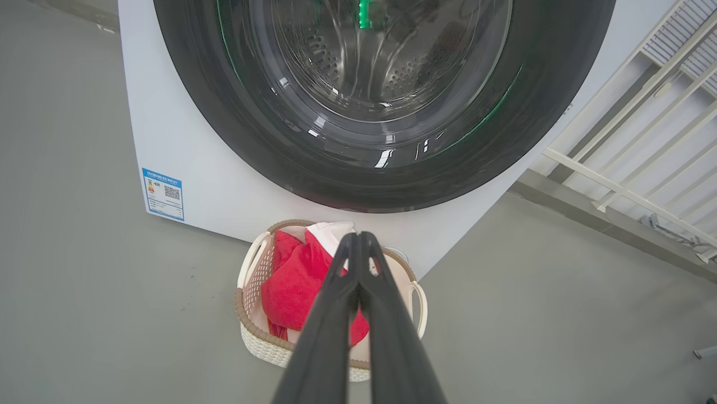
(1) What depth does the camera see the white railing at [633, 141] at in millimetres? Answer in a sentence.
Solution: Looking through the camera, the white railing at [633, 141] is about 1391 mm away.
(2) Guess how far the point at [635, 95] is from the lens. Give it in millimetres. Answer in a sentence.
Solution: In camera coordinates, the point at [635, 95] has a depth of 1273 mm.
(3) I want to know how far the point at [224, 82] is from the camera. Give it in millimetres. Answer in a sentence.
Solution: The point at [224, 82] is at a depth of 348 mm.
